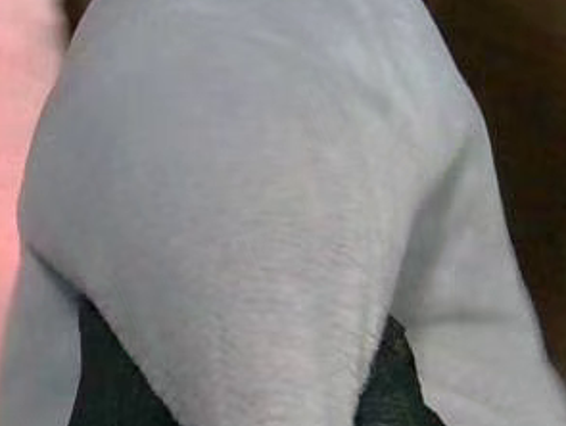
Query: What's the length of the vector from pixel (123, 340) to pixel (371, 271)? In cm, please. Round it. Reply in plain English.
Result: Looks like 2 centimetres.
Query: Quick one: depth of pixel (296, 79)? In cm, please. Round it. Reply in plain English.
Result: Roughly 8 centimetres from the viewpoint.
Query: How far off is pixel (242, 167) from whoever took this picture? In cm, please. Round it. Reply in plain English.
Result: About 7 centimetres from the camera.
